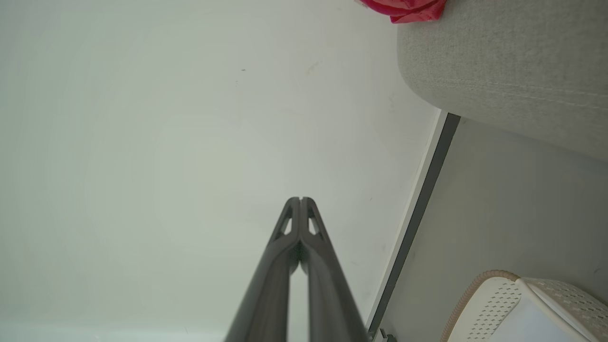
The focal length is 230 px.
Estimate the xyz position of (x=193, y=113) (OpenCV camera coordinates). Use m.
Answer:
(-0.280, -0.195, 0.592)

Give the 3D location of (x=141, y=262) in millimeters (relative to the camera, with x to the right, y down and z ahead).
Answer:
(-564, 256, 799)

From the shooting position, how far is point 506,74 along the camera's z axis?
0.175m

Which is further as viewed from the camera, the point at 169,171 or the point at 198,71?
the point at 169,171

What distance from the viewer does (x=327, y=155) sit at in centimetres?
66.7

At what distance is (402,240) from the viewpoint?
2.672ft

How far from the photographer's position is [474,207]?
0.587 meters

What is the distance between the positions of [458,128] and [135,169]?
3.044 feet

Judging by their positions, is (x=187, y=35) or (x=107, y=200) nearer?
(x=187, y=35)

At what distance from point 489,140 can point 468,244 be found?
0.271m

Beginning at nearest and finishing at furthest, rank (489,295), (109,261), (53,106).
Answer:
(489,295) < (53,106) < (109,261)

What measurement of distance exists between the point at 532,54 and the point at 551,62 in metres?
0.015

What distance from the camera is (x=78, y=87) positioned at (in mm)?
543

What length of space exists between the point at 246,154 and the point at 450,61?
20.55 inches

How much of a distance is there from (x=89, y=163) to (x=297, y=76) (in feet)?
2.037

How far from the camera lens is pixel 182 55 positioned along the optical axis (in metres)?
0.531

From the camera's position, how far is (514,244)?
18.66 inches

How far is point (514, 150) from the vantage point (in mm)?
487

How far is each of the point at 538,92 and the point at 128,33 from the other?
0.719 m

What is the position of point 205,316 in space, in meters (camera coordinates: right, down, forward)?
(-0.402, 0.527, 0.950)

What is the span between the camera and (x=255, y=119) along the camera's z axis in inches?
23.99

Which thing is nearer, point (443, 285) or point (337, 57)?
point (337, 57)

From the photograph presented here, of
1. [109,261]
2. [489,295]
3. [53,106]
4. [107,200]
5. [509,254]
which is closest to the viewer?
[489,295]
